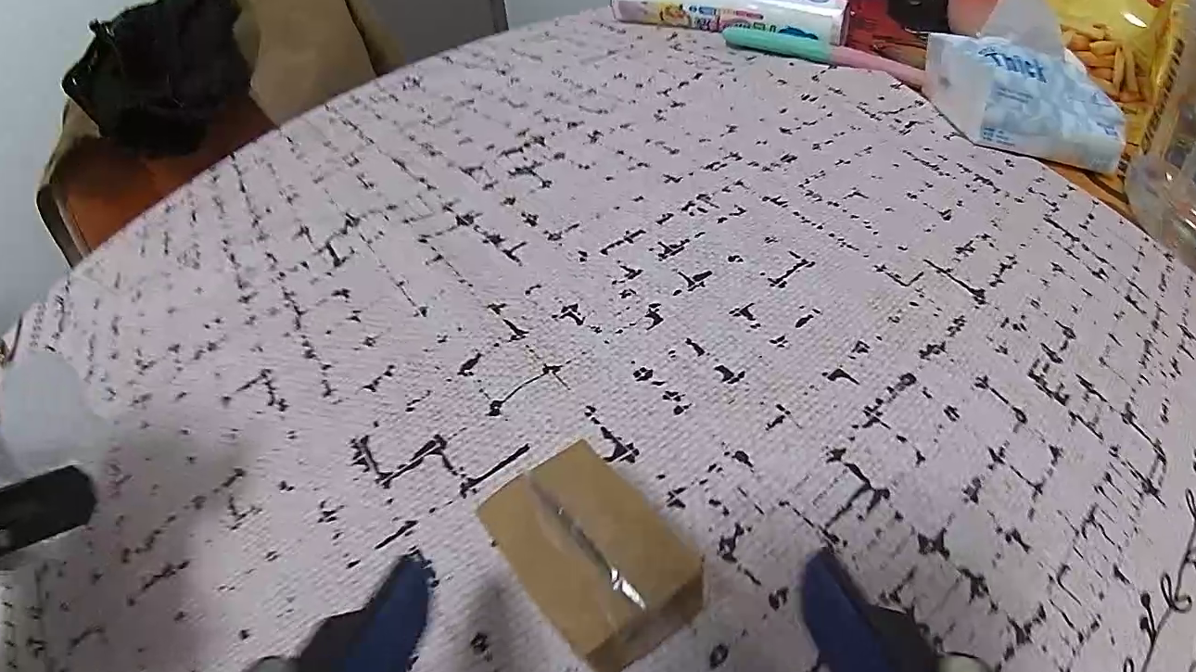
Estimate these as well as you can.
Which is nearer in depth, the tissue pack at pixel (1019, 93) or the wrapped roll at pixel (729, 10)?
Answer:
tissue pack
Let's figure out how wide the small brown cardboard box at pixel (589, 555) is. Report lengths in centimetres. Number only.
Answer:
3
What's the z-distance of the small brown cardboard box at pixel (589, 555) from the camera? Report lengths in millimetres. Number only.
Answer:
118
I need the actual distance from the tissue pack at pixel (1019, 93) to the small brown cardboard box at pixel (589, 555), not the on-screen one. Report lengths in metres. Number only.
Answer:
0.35
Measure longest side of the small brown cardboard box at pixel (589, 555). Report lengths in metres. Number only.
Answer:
0.05
